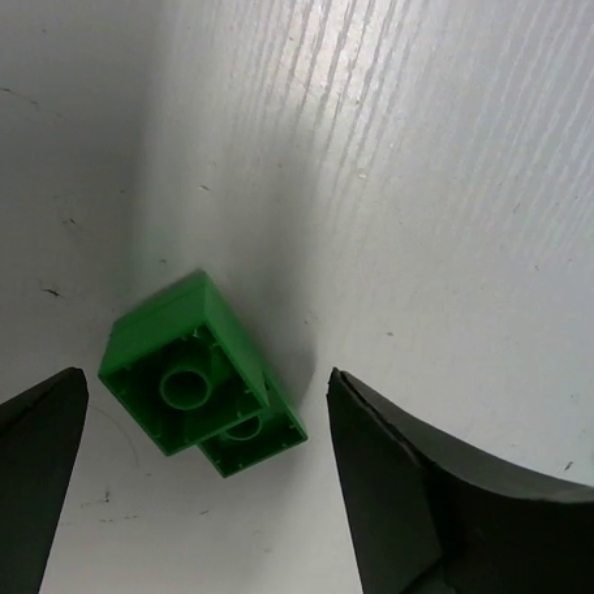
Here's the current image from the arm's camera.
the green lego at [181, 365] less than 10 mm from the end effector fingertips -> No
